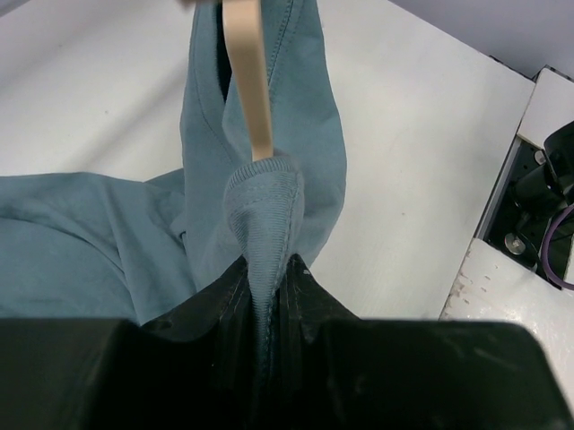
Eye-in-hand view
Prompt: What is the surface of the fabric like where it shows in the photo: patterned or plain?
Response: The fabric is plain, with visible folds and seam lines but no printed pattern.

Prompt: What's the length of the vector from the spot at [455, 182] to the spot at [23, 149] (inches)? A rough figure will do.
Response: 22

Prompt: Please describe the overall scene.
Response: A dark gripper in the foreground is at a blue-green piece of fabric, with a beige bar reaching down to the cloth from above. More of the fabric lies spread over a pale, speckled surface. At the right edge, there is a dark recess containing black parts and a purple cable.

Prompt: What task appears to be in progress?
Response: A gripper appears to be handling a piece of cloth, possibly putting it onto or taking it off a hanger-like bar.

